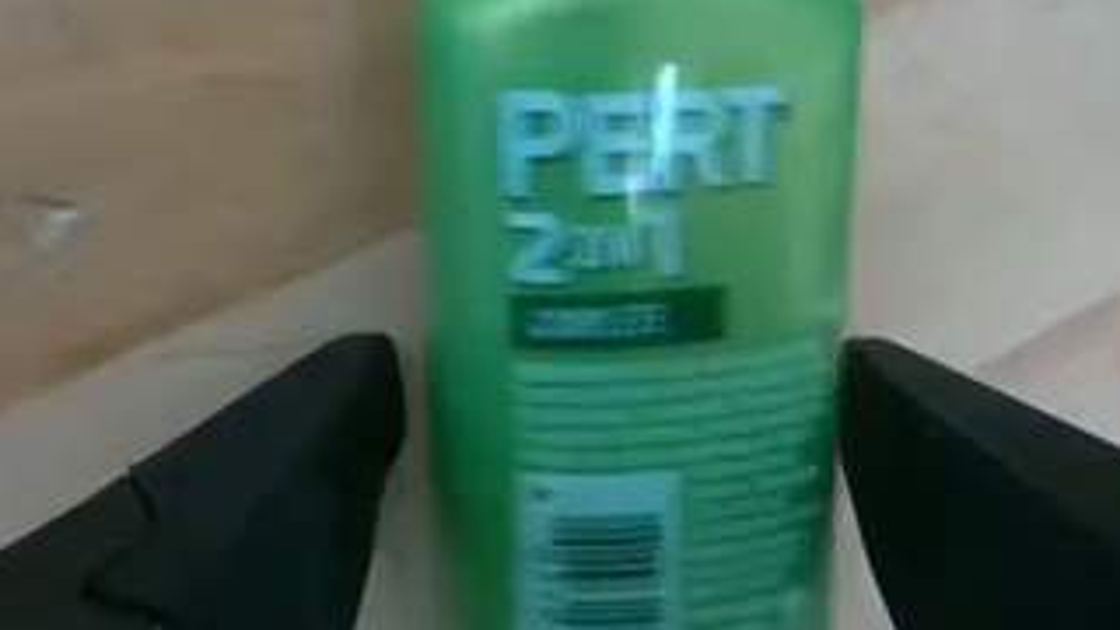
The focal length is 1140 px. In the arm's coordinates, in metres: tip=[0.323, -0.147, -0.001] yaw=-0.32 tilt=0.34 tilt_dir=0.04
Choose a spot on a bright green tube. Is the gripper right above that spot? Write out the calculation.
Bright green tube: at (642, 313)
Going straight down, the gripper lands at: (611, 379)
Error right in the picture ≈ -0.009 m (measured parallel to the ground, though from here the point appears right of the landing spot)
Error up in the picture ≈ 0.016 m
Picture right, in the arm's axes = (cos(yaw), sin(yaw)) = (cos(-0.32), sin(-0.32)) = (0.949, -0.315)
Picture up, in the arm's axes = (-sin(yaw), cos(yaw)) = (0.315, 0.949)
Move = error right * picture right + error up * picture up = -0.009 * (0.949, -0.315) + 0.016 * (0.315, 0.949) = (-0.004, 0.018) m
Target = tip + move = (0.323, -0.147) + (-0.004, 0.018) = (0.319, -0.129) m
Distance to move = sqrt((-0.004)^2 + 0.018^2) = 0.018 m
Lined up (within 0.02 m)? 0.018 < 0.02, so yes
